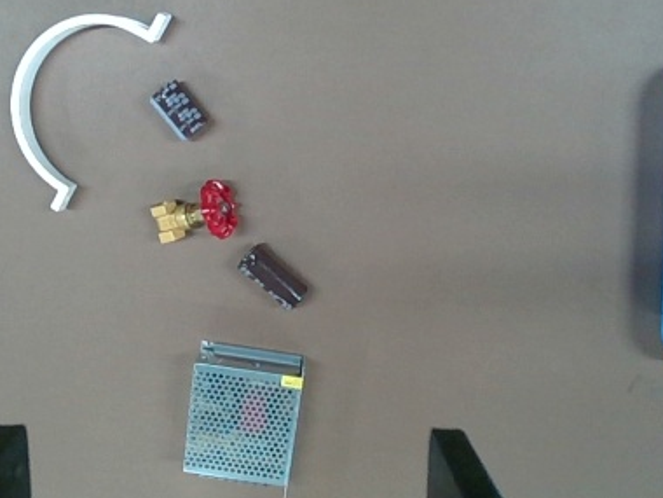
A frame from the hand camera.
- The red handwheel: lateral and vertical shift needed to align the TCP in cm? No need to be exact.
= left 4 / up 4
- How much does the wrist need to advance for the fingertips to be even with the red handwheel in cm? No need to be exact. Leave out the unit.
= 42
